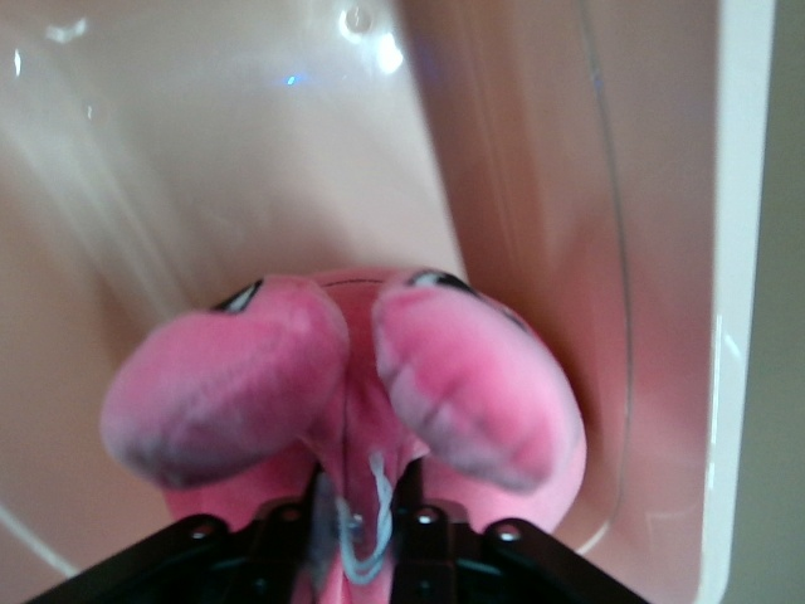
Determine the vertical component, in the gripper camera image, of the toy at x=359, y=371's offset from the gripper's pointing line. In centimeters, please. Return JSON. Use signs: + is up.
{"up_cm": 4.1}
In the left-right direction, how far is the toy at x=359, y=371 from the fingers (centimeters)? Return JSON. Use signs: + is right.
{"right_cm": -0.3}
